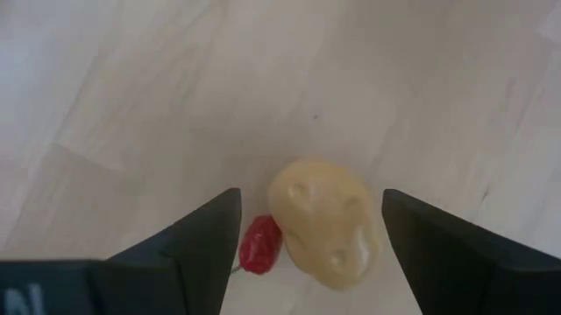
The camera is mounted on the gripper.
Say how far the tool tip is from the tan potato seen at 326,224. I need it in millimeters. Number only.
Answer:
12
